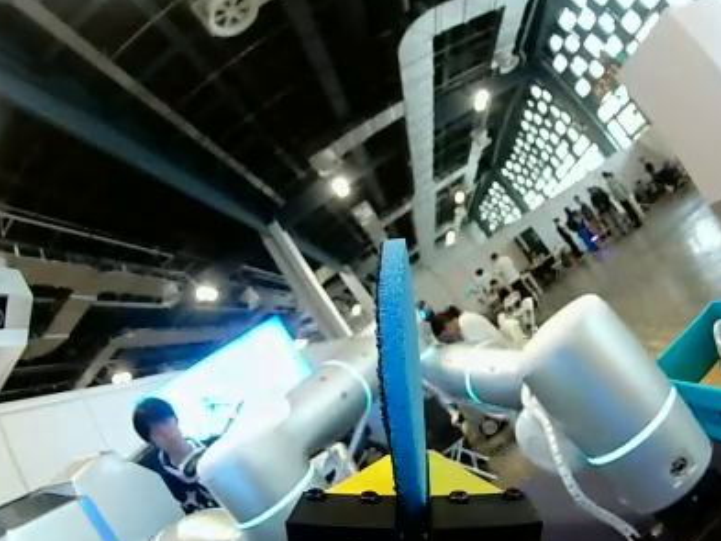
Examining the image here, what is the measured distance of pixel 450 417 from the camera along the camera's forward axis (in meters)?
2.53

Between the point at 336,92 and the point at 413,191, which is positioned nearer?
the point at 336,92

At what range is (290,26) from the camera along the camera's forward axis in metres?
3.92

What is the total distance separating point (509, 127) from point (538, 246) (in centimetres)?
275.6

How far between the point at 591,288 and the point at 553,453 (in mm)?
5863

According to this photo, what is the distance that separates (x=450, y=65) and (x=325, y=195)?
10.464 feet

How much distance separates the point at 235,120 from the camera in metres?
4.84

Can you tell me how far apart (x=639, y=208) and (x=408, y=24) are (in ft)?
17.39

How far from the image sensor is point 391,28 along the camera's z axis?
4.62 metres

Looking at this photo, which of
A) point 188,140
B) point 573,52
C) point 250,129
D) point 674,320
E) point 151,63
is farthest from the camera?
point 573,52

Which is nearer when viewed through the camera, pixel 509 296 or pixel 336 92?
pixel 336 92

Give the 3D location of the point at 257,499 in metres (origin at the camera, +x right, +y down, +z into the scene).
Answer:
(-0.118, 0.238, 0.351)

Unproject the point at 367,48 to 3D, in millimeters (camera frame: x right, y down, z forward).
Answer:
(-2, -3136, 4822)

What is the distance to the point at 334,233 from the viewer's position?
8.05 metres

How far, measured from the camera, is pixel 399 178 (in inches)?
303.52

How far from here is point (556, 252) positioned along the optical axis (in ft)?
22.33

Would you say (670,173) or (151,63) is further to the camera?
(670,173)

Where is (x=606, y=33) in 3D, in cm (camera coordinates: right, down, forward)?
(387.4, -418.9, 464.3)

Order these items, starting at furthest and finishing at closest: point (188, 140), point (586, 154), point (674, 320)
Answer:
point (586, 154)
point (188, 140)
point (674, 320)

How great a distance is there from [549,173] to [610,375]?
8171 millimetres

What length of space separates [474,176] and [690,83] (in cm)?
472.1

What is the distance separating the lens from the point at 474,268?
22.692 ft

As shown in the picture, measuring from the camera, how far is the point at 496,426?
3172 millimetres
